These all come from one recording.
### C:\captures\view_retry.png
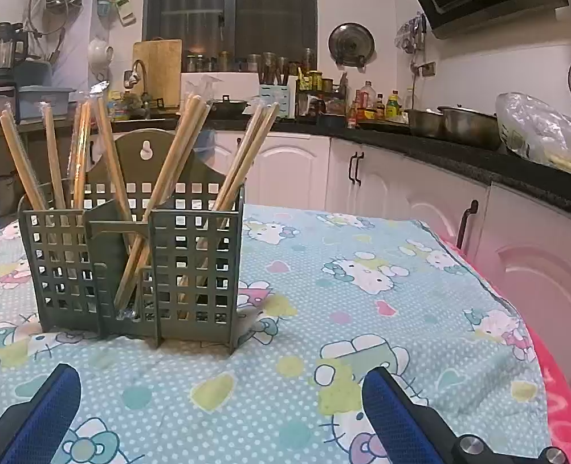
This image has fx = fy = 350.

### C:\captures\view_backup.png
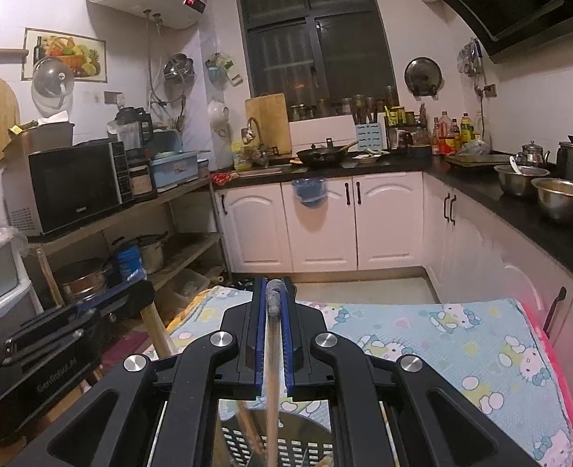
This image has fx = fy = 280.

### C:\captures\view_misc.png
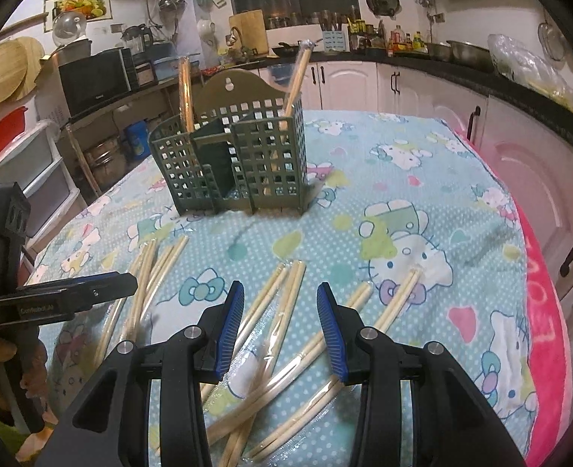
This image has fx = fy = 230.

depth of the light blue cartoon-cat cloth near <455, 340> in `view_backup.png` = 41.4 cm
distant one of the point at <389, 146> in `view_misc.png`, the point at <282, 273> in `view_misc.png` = The point at <389, 146> in `view_misc.png`
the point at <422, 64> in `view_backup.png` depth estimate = 152.5 cm
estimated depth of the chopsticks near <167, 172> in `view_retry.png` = 23.4 cm
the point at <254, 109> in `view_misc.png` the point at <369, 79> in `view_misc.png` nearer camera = The point at <254, 109> in `view_misc.png`
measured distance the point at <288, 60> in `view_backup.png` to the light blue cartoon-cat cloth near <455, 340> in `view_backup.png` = 223.4 cm
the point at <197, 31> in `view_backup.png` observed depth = 156.1 cm
